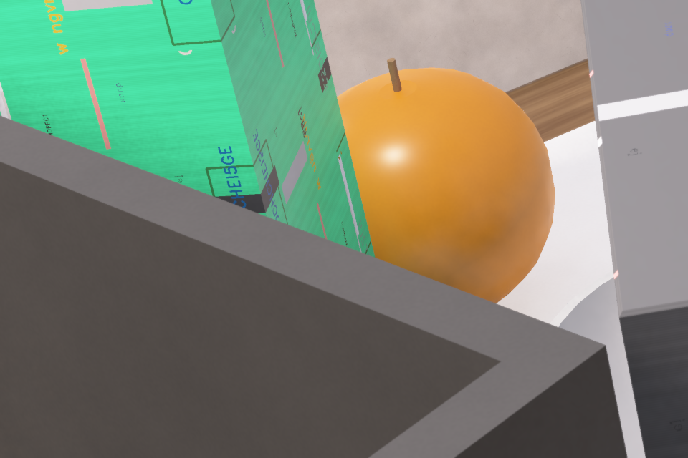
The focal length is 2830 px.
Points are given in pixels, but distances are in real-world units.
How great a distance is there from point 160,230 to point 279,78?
25.2 centimetres

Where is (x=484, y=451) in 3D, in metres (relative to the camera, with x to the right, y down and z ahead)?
(0.021, 0.033, 0.423)

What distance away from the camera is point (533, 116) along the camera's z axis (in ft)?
7.79

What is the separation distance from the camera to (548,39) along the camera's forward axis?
2409mm

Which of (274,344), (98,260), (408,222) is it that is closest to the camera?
(274,344)

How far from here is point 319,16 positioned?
230.6cm

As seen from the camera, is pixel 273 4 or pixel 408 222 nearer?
pixel 273 4

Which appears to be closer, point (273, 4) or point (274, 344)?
point (274, 344)

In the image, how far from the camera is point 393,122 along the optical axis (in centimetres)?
82.8

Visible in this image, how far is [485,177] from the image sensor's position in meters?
0.82

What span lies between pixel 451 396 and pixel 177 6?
0.881 feet

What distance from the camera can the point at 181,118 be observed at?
28.36 inches

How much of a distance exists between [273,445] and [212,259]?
0.04 m

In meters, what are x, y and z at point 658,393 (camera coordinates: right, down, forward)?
(0.054, 0.028, 0.484)

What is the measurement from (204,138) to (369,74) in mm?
1630

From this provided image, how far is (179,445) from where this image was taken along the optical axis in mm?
534

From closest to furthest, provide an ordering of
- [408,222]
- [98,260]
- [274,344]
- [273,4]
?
1. [274,344]
2. [98,260]
3. [273,4]
4. [408,222]

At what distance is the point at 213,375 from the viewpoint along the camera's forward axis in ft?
1.67

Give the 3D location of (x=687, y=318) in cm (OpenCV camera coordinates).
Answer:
(5.8, 1.5, 47.6)

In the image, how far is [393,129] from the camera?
0.83 metres

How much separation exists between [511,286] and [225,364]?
1.144 ft

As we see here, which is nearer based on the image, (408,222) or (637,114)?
(637,114)

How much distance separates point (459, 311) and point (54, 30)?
28.5 centimetres
